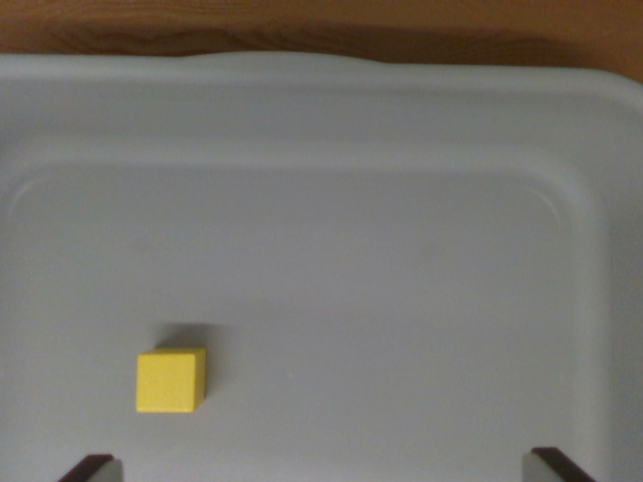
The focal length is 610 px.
Input: Locate a small yellow cube and estimate the distance from the camera (centimetres).
Output: x=171, y=382, 46.1 cm
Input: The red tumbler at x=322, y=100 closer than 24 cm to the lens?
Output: I can't find the red tumbler in this picture.
Input: The pale grey tray at x=332, y=110 — depth?
Output: approximately 51.4 cm
